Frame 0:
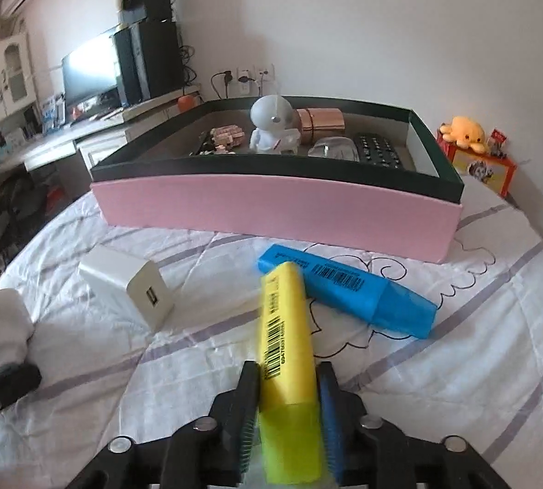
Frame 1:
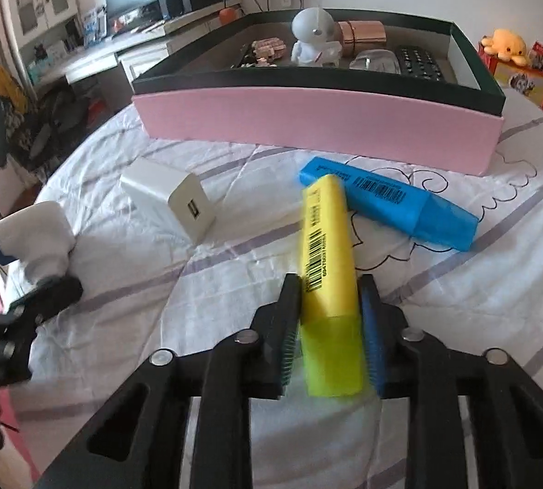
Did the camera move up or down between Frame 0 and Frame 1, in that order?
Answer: down
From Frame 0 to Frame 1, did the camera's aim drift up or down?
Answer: down
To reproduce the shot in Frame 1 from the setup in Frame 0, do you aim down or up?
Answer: down
